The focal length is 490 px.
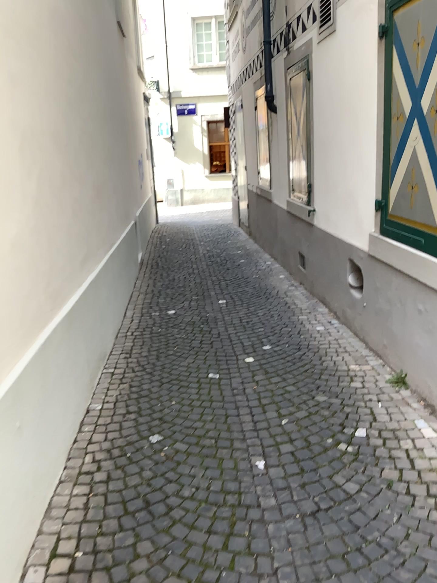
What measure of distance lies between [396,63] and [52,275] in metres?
2.35

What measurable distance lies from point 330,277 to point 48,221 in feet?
10.0

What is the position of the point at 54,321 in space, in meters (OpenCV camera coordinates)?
(-0.83, 0.18, 2.48)

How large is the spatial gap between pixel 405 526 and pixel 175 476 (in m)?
1.07

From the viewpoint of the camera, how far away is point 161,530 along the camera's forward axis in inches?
81.5

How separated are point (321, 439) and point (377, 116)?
2.17 m

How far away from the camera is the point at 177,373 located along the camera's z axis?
3.63 metres

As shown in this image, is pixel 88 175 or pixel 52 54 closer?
pixel 52 54

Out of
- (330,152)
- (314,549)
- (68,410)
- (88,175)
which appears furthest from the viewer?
(330,152)

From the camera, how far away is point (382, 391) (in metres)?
3.11

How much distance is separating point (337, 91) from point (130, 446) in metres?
3.27

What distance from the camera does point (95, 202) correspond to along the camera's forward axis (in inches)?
153

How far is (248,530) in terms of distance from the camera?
2.06 meters

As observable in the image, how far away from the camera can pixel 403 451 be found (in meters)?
2.50

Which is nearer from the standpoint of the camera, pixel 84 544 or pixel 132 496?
pixel 84 544

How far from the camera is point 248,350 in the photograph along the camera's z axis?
402 centimetres

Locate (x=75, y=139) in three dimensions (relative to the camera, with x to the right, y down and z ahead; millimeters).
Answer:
(-959, -984, 3270)

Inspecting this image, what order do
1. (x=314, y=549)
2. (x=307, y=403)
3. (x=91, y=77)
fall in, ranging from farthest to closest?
(x=91, y=77)
(x=307, y=403)
(x=314, y=549)

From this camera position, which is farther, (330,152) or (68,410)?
(330,152)

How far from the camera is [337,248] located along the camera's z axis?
4.53m

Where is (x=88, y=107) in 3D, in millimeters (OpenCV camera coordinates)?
(-1033, -1428, 3895)

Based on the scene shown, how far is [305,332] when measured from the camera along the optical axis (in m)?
4.36

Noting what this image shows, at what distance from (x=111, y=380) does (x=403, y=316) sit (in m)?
2.06
